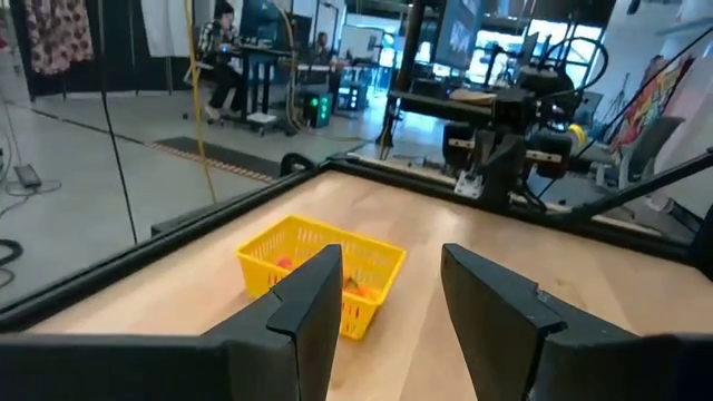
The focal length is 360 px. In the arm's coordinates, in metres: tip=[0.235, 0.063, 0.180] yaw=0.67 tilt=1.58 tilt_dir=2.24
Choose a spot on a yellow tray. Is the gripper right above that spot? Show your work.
Yellow tray: at (295, 238)
Spot straight below the gripper: below the image
Offset right in the image: about -0.066 m
Offset up in the image: about 0.301 m
Image right, in the arm's axes = (cos(yaw), sin(yaw)) = (cos(0.67), sin(0.67)) = (0.784, 0.621)
Image up, in the arm's axes = (-sin(yaw), cos(yaw)) = (-0.621, 0.784)
Move = offset right * image right + offset up * image up = -0.066 * (0.784, 0.621) + 0.301 * (-0.621, 0.784) = (-0.239, 0.195) m
Goal = tip + move = (0.235, 0.063) + (-0.239, 0.195) = (-0.004, 0.258) m
Length of the move = sqrt((-0.239)^2 + 0.195^2) = 0.308 m
Lined up (within 0.02 m)? 0.308 >= 0.02, so no
